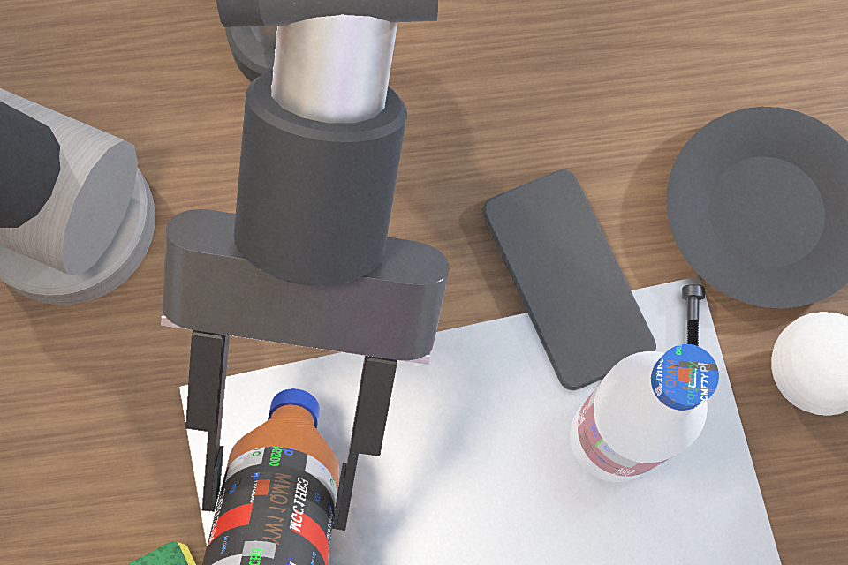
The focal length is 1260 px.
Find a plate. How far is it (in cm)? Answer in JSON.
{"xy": [763, 207], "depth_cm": 86.8}
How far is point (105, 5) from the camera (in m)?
0.910
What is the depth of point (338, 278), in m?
0.565
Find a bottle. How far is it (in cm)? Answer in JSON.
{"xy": [277, 491], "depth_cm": 65.8}
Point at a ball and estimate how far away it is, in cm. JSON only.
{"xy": [813, 363], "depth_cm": 78.3}
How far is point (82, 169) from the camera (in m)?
0.735
